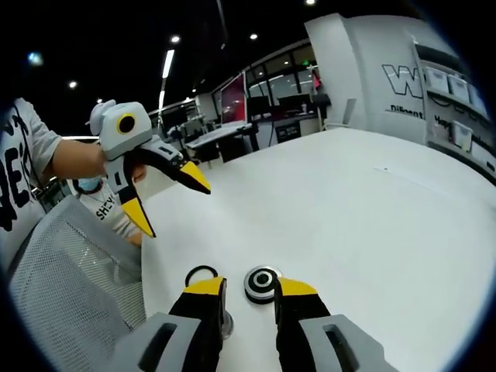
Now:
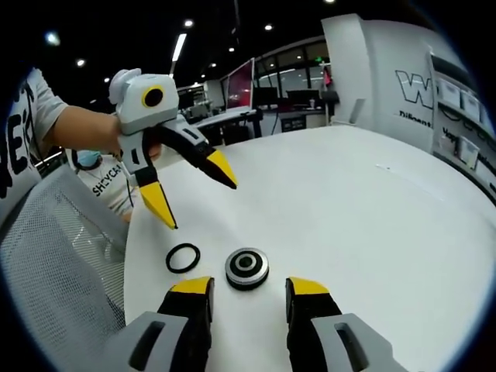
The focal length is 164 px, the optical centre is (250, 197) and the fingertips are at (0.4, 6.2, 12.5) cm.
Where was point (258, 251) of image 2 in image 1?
[273, 268]
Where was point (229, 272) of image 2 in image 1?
[247, 288]
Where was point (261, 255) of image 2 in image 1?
[276, 271]
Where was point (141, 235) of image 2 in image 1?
[156, 258]
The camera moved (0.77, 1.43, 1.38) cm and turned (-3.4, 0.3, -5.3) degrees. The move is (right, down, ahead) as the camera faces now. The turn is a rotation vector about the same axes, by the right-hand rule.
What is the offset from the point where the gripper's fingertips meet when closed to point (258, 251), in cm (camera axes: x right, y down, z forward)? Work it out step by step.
Match in image 1: (273, 268)
Lens distortion: small
Corrected for the turn = (273, 268) rotated by (3.4, -0.3, 5.3) degrees = (266, 258)
Parallax in x = 266 - 258 = 8 px, too small to triangulate
Depth by eye ≈ 15.2 cm
Right of the camera ≈ 0.8 cm
Down from the camera ≈ 5.2 cm
Offset = (right, down, depth) - fingertips = (0.8, 5.2, 15.2) - (0.4, 6.2, 12.5) = (0.4, -1.0, 2.7) cm
Between the fingers? no
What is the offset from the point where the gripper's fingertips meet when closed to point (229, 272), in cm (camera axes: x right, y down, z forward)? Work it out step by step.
Match in image 1: (247, 288)
Lens distortion: noticeable, but triangulation still works here
Corrected for the turn = (247, 288) rotated by (3.4, -0.3, 5.3) degrees = (239, 275)
Parallax in x = 239 - 229 = 10 px
Pixels from centre = 239 - 250 = -11 px
Depth = (focal length · move right - pixels from centre · move ahead) / parallax = (164 · 0.77 - (-11) · 1.38) / 10 = (126.28 - (-15.18)) / 10 = 141.46 / 10 = 14.1 cm
Right of the camera ≈ -2.0 cm
Down from the camera ≈ 7.0 cm
Offset = (right, down, depth) - fingertips = (-2.0, 7.0, 14.1) - (0.4, 6.2, 12.5) = (-2.4, 0.8, 1.6) cm
Between the fingers? no
